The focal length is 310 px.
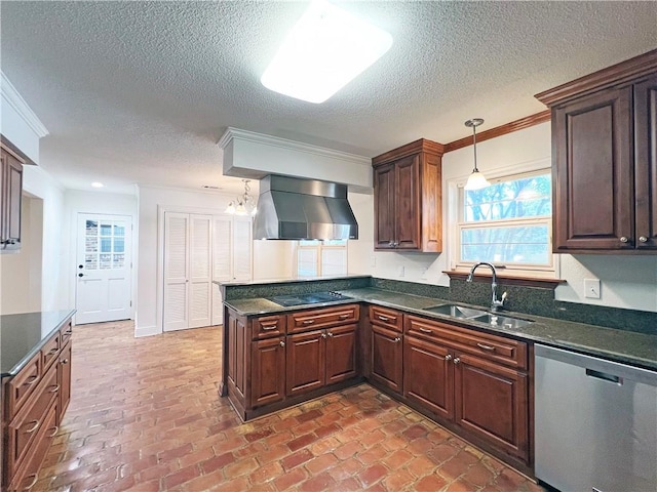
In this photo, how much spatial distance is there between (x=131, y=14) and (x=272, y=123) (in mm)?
1240

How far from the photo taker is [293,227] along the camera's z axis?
2.96 metres

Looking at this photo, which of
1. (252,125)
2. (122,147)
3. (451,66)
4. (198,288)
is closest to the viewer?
(451,66)

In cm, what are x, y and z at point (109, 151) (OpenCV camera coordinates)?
(-234, -101, 326)

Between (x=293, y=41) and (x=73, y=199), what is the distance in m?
6.12

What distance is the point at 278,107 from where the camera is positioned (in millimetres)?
2221

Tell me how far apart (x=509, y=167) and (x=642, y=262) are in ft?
3.67

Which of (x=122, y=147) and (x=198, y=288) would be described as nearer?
(x=122, y=147)

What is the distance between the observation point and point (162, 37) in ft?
4.83

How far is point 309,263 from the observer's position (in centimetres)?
587

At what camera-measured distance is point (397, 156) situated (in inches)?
127

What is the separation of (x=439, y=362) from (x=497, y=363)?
46cm

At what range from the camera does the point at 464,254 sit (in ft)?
9.95

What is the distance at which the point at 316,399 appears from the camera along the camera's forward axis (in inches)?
113

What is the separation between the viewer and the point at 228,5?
1.28m

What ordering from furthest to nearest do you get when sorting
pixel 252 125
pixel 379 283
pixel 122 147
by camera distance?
pixel 379 283
pixel 122 147
pixel 252 125

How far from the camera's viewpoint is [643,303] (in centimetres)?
194

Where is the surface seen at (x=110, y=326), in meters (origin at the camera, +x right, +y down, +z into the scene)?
(-3.95, 1.46, 5.53)

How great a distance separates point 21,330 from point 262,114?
86.6 inches

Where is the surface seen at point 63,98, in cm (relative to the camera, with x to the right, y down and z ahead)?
(-181, -101, 209)

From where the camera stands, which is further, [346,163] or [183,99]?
[346,163]

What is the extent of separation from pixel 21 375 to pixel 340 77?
222 centimetres

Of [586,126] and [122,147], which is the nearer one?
[586,126]
